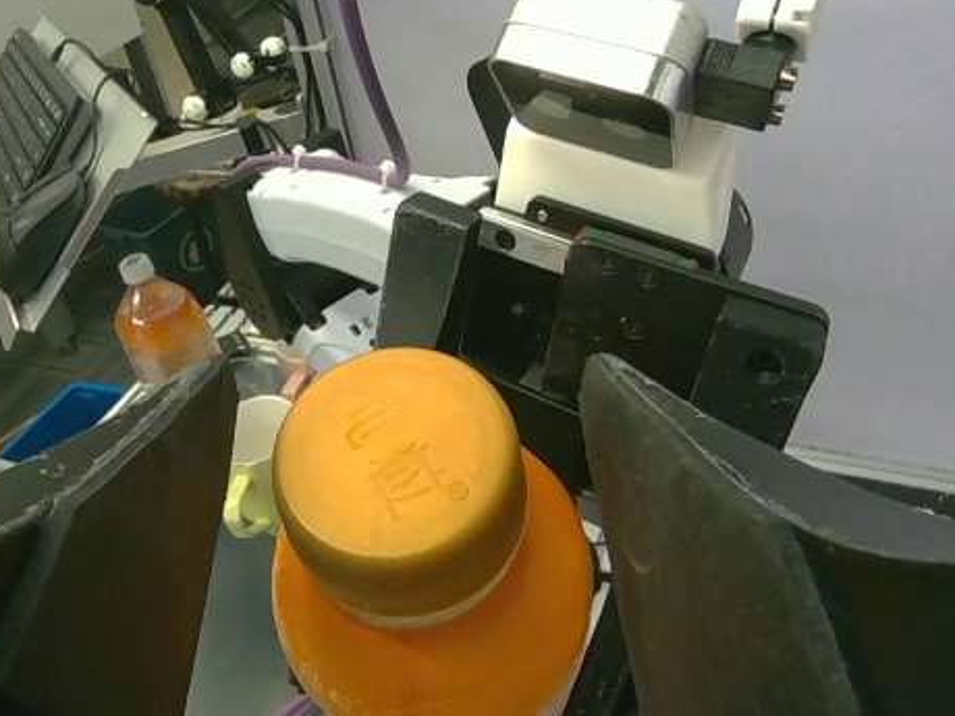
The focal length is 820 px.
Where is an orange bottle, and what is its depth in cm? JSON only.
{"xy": [432, 561], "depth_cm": 11.4}
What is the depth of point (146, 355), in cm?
81.9
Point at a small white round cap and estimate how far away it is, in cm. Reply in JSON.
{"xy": [138, 270], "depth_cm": 81.1}
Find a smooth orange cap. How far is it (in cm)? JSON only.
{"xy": [399, 488], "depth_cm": 11.9}
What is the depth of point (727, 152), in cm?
19.6
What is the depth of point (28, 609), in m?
0.070
